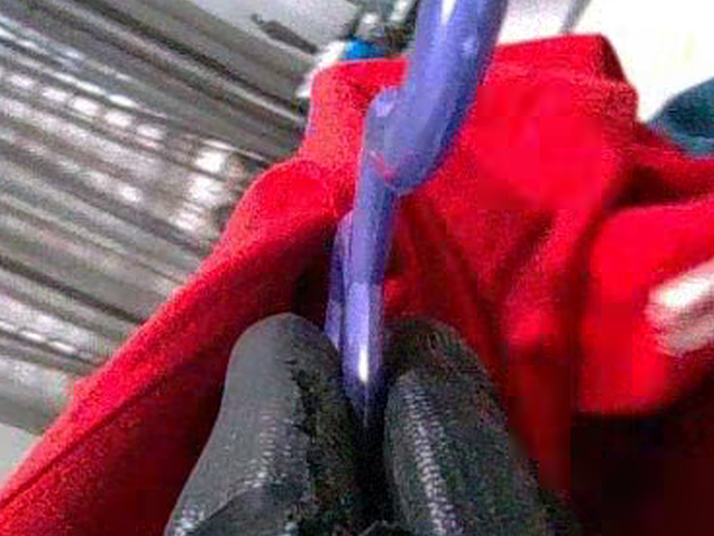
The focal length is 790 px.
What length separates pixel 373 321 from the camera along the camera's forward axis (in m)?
0.08

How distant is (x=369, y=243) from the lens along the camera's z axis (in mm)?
81

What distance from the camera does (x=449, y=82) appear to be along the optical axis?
0.211ft

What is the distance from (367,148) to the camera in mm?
75

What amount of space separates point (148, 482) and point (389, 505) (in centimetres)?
3.5

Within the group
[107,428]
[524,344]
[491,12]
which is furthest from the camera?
[524,344]

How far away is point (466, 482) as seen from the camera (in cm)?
6.4

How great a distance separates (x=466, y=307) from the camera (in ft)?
0.39

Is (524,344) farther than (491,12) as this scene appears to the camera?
Yes

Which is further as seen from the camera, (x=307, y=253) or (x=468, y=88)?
(x=307, y=253)

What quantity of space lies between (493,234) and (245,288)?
0.05m

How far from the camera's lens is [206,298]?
0.319ft

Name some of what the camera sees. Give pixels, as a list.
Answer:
- purple hanger (437,51)

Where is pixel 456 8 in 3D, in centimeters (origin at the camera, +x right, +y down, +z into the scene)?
(0.8, -2.0, 6.2)

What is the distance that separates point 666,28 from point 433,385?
546 millimetres

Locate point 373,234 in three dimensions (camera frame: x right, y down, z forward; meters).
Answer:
(0.002, -0.003, 0.081)

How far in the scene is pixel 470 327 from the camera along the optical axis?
0.12 metres
